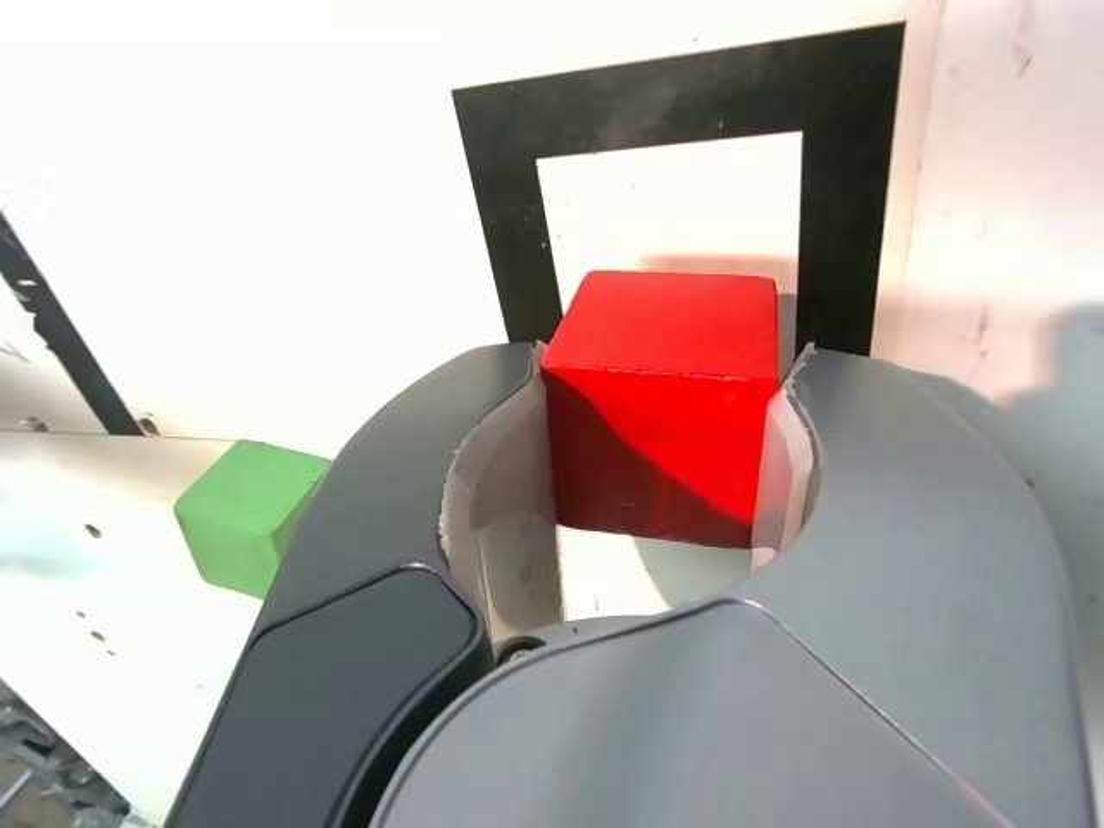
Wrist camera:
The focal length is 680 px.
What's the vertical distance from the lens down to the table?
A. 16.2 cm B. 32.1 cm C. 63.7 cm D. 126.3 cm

A

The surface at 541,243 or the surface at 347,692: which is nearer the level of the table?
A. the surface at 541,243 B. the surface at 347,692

A

